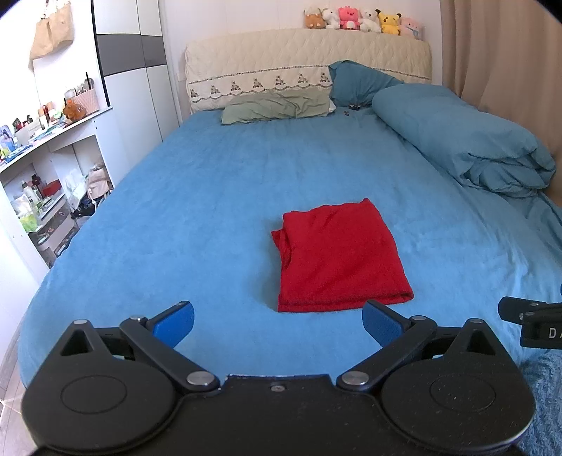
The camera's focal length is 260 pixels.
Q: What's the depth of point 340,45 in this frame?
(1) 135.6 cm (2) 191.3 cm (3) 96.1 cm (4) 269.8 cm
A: 1
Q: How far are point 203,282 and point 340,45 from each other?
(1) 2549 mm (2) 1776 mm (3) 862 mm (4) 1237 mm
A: 2
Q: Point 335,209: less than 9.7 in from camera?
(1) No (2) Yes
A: 1
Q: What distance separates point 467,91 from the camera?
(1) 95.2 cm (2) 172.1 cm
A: 1
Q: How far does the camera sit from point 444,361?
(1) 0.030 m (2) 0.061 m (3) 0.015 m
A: 2
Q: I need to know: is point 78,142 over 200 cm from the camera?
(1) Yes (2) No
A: 2
